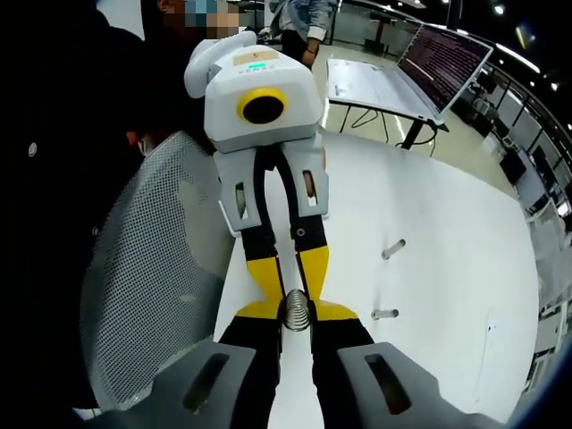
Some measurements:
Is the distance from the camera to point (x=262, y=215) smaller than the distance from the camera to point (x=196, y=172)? Yes
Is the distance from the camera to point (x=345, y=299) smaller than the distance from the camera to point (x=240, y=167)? No
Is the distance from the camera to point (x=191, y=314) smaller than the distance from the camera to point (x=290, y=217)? No
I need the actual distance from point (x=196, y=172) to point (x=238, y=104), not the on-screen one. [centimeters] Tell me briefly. About 18.8 cm.
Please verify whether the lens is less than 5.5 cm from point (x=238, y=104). No
